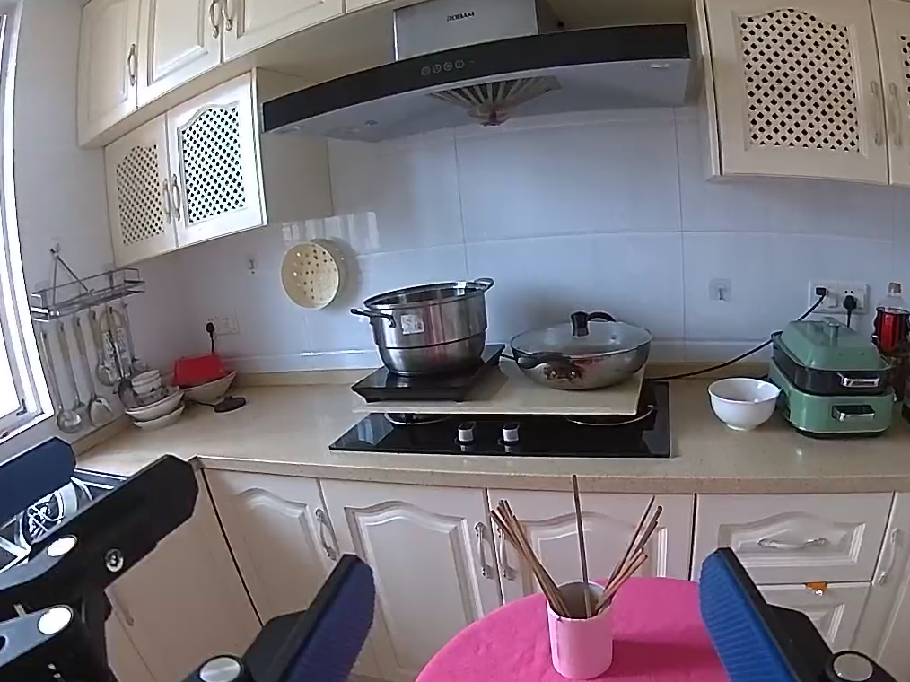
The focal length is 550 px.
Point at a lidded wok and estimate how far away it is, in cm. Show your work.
Position in the image: (583, 354)
Opposite edges: (507, 350), (650, 350)
Size in the image = 650 - 507 = 143 px
Real size ≈ 31.5 cm
Distance = focal length × real size / size in the image = 550 × 31.5 / 143 = 121.2 cm
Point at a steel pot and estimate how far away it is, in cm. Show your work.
Position in the image: (430, 327)
Opposite edges: (372, 329), (488, 327)
Size in the image = √((488 - 372)² + (329 - 327)²) = 116 px
Real size ≈ 27.4 cm
Distance = focal length × real size / size in the image = 550 × 27.4 / 116 = 129.9 cm
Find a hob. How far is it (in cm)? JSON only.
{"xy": [506, 432], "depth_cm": 115.1}
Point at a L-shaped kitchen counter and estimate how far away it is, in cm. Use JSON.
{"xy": [713, 471], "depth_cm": 98.5}
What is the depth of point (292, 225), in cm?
158.4
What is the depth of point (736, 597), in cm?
9.8
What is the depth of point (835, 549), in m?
0.974
